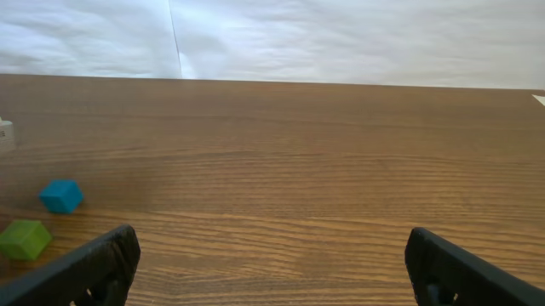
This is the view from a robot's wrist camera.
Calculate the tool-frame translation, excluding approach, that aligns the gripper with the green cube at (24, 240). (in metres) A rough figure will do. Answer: You'd move 0.23 metres to the left and 0.12 metres down.
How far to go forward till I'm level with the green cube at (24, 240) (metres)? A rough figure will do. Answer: I'd say 0.11 metres.
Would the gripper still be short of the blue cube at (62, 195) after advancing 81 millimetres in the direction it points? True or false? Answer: true
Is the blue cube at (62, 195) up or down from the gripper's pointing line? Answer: To aim directly at the blue cube at (62, 195), the end effector must shift, in its own frame, down.
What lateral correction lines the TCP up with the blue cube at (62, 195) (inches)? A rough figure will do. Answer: Should be 9 inches to the left.
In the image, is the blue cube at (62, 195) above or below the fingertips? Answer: In the image, the blue cube at (62, 195) is above the fingertips.
